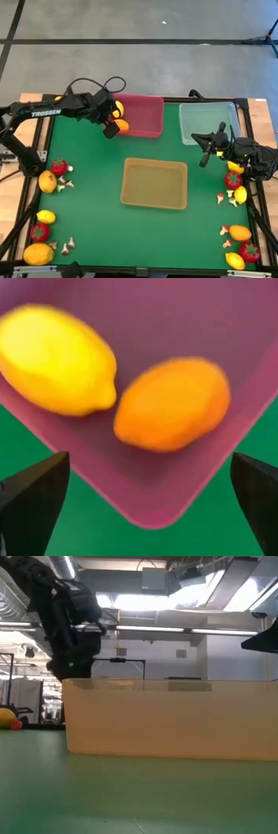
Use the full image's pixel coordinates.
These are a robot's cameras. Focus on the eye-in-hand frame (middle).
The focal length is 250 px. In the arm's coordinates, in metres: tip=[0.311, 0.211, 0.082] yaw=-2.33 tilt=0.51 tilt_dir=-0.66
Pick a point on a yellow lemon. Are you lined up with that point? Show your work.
Yellow lemon: pixel (54, 359)
Where the gripper would land: (149, 460)
Offset right in the image: about -0.059 m
Offset up in the image: about 0.062 m
Image right, in the arm's axes = (cos(yaw), sin(yaw)) = (cos(-2.33), sin(-2.33)) = (-0.688, -0.725)
Image up, in the arm's axes = (-sin(yaw), cos(yaw)) = (0.725, -0.688)
Move = offset right * image right + offset up * image up = -0.059 * (-0.688, -0.725) + 0.062 * (0.725, -0.688) = (0.086, 0.000) m
Goal = tip + move = (0.311, 0.211) + (0.086, 0.000) = (0.397, 0.211) m
Length of the move = sqrt(0.086^2 + 0.000^2) = 0.086 m
Lined up (within 0.02 m)? 0.086 >= 0.02, so no
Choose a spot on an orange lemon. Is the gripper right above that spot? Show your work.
Orange lemon: pixel (172, 404)
Where the gripper would land: (149, 460)
Offset right in the image: about 0.014 m
Offset up in the image: about 0.035 m
Image right, in the arm's axes = (cos(yaw), sin(yaw)) = (cos(-2.33), sin(-2.33)) = (-0.688, -0.725)
Image up, in the arm's axes = (-sin(yaw), cos(yaw)) = (0.725, -0.688)
Move = offset right * image right + offset up * image up = 0.014 * (-0.688, -0.725) + 0.035 * (0.725, -0.688) = (0.016, -0.034) m
Goal = tip + move = (0.311, 0.211) + (0.016, -0.034) = (0.327, 0.177) m
Length of the move = sqrt(0.016^2 + (-0.034)^2) = 0.038 m
Lined up (within 0.02 m)? 0.038 >= 0.02, so no
